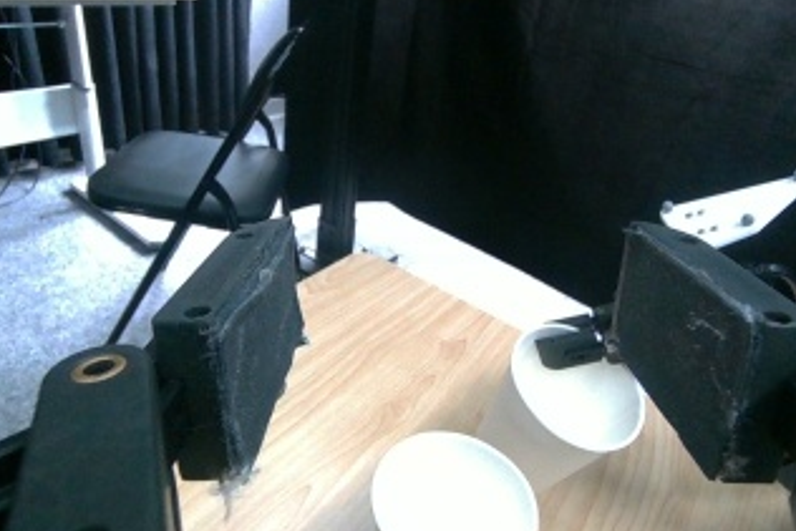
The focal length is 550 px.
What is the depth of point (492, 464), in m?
0.315
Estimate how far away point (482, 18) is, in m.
1.327
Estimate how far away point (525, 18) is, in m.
1.257
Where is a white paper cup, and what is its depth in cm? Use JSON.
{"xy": [449, 489], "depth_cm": 31.7}
